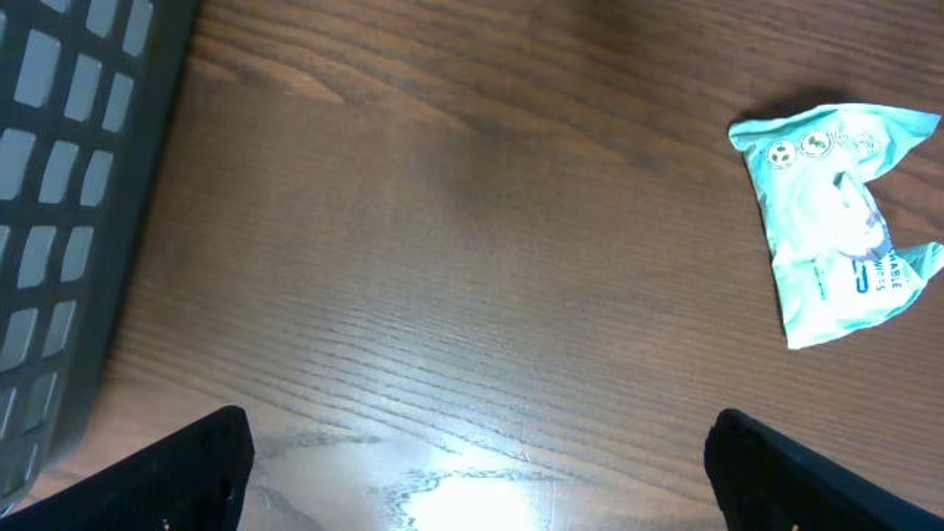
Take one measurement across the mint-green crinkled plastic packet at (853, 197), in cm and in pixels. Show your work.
Actual size ≈ 12.1 cm
Endpoints: (827, 104), (887, 317)
Size in pixels = √((887 − 827)² + (317 − 104)²) = 221 px
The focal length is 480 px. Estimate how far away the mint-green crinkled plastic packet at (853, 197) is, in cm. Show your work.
Distance = focal length × actual size ÷ size in pixels = 480 × 12.1 ÷ 221 = 26.3 cm
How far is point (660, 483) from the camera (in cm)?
27.5
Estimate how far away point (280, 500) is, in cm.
27.8
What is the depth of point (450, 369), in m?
0.273
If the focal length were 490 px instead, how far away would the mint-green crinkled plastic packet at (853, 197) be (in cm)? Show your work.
Distance = focal length × actual size ÷ size in pixels = 490 × 12.1 ÷ 221 = 26.8 cm
